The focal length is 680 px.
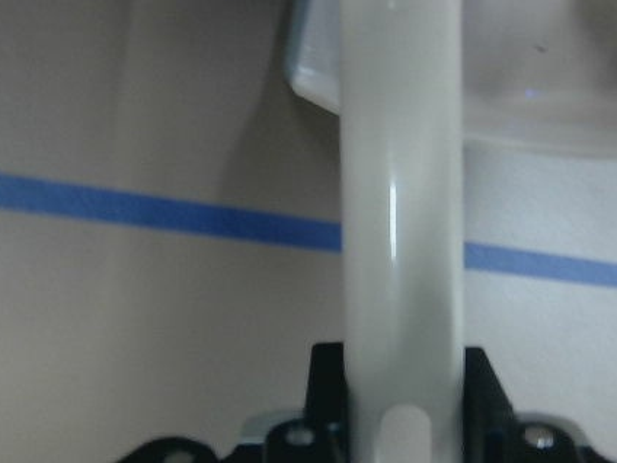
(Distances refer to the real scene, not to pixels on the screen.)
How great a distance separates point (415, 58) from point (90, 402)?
0.15 metres

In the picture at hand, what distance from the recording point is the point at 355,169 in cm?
12.8

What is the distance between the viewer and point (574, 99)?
0.710 feet

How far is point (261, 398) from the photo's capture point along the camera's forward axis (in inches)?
9.04

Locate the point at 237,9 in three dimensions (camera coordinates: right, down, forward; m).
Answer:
(-0.019, -0.061, 0.189)

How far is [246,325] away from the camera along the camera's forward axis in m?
0.22

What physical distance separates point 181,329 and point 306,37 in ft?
0.32

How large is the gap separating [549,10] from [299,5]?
7.8 cm

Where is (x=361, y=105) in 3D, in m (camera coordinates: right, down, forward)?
(0.010, -0.023, 0.126)

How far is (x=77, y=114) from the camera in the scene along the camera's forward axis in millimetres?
188

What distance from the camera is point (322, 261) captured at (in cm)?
21.9

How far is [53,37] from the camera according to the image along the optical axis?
0.18m

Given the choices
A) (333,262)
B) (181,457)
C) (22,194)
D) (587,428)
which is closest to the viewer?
(181,457)

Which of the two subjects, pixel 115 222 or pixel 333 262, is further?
pixel 333 262

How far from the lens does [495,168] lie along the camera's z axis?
223 millimetres

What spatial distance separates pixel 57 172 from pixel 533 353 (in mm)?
175

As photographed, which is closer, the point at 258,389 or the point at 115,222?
the point at 115,222

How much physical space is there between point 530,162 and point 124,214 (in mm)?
131

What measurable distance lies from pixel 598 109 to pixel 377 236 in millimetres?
131

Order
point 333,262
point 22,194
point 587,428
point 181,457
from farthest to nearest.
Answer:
1. point 587,428
2. point 333,262
3. point 22,194
4. point 181,457

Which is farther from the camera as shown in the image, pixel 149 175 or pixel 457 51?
pixel 149 175

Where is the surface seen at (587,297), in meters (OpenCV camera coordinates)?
(0.104, 0.025, 0.249)

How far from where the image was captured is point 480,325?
241mm
